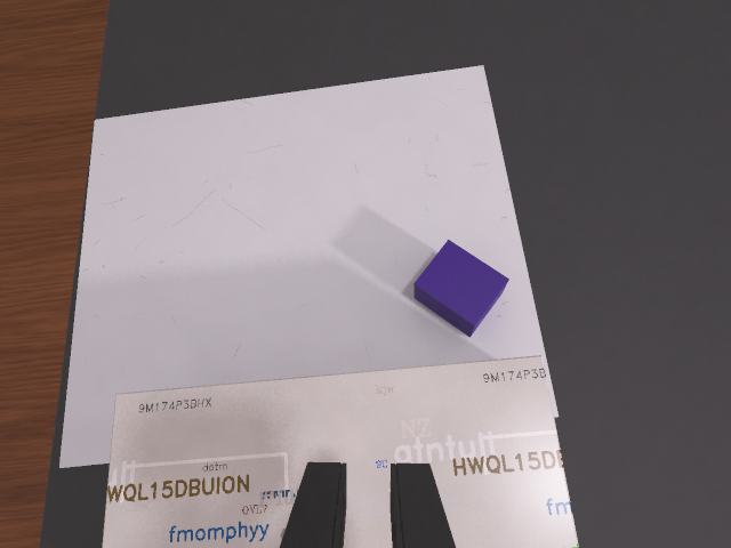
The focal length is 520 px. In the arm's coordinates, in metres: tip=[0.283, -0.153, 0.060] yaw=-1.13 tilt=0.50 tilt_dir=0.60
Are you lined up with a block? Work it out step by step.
Block: pixel (459, 288)
Where the gripper would land: (391, 475)
Gap right in the picture ≈ 0.038 m
Gap up in the picture ≈ 0.098 m
Picture right, in the arm's axes = (cos(yaw), sin(yaw)) = (cos(-1.13), sin(-1.13)) = (0.427, -0.904)
Picture up, in the arm's axes = (-sin(yaw), cos(yaw)) = (0.904, 0.427)
Move = gap right * picture right + gap up * picture up = 0.038 * (0.427, -0.904) + 0.098 * (0.904, 0.427) = (0.105, 0.007) m
Goal = tip + move = (0.283, -0.153) + (0.105, 0.007) = (0.388, -0.146) m
Length of the move = sqrt(0.105^2 + 0.007^2) = 0.105 m
Lined up (within 0.02 m)? 0.105 >= 0.02, so no
